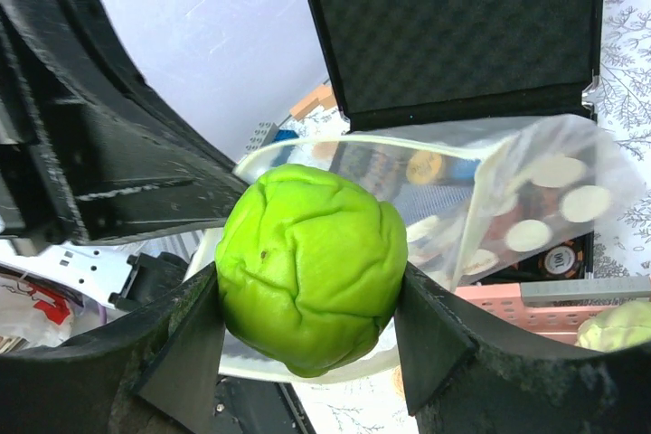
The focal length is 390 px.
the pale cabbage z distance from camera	24.5 cm
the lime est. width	5.8 cm
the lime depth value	10.8 cm
